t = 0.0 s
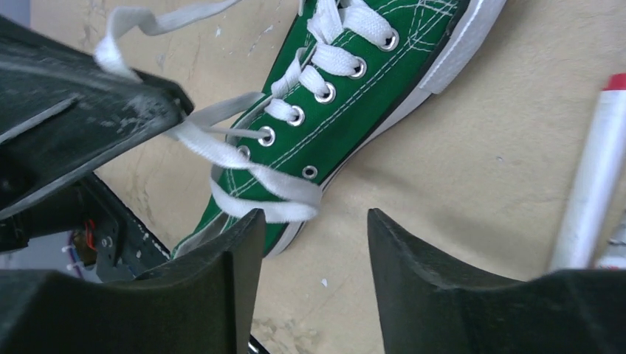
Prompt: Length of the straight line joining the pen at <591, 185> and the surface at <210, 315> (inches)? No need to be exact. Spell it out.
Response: six inches

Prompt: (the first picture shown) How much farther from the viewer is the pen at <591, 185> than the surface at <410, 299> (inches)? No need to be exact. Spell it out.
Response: two inches

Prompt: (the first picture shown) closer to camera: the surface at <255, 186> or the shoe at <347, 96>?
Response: the shoe at <347, 96>

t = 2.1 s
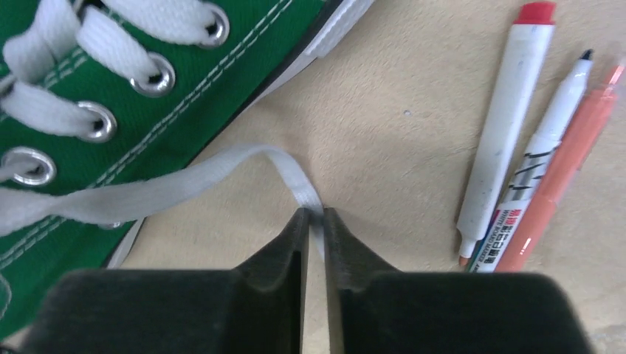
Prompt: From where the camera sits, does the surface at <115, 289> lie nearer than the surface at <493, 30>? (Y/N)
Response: Y

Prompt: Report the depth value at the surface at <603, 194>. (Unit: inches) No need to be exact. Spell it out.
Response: six inches

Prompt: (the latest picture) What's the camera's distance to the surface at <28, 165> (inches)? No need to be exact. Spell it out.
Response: three inches

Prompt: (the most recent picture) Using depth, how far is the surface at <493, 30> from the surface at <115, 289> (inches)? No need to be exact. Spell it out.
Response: five inches

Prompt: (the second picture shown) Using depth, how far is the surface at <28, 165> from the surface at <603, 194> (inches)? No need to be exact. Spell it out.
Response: eight inches

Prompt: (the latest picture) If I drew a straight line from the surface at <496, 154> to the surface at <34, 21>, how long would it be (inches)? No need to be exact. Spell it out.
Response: six inches

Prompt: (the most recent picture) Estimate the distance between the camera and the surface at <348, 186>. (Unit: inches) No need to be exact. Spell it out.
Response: six inches

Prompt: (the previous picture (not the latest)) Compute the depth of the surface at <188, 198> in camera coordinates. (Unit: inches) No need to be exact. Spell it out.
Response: twelve inches

